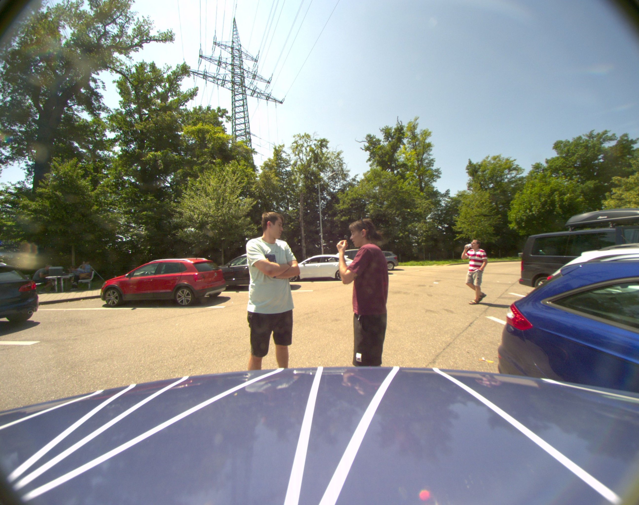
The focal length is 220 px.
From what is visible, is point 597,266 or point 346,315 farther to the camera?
point 597,266

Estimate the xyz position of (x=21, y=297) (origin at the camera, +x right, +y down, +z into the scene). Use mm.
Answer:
(-7126, 1007, 5344)

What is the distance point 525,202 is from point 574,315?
111 feet

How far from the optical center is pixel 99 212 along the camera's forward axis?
1284 centimetres

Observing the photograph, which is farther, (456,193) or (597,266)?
(456,193)

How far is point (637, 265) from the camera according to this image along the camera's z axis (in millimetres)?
2913

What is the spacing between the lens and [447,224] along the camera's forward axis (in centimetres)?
3529

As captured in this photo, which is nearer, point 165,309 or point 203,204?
point 165,309

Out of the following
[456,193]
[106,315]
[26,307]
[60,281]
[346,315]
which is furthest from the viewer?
[456,193]

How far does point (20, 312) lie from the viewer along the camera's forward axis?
5233 millimetres

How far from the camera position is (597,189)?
46219 mm

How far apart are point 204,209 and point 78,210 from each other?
604 cm

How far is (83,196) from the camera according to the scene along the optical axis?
40.3 feet

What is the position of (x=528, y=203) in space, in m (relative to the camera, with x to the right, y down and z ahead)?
(23.23, -5.71, 25.08)

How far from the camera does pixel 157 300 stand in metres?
6.86

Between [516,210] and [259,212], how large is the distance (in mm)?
29225

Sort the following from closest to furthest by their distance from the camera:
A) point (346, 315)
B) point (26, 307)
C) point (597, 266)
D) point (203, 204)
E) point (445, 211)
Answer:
point (346, 315) → point (597, 266) → point (26, 307) → point (203, 204) → point (445, 211)

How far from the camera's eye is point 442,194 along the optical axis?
39.2 meters

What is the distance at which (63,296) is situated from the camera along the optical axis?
958cm

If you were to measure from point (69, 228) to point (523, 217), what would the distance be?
38.5 m

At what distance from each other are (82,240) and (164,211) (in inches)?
384

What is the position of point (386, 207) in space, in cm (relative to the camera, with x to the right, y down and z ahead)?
(791, -572, 2710)

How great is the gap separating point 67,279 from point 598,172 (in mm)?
76816
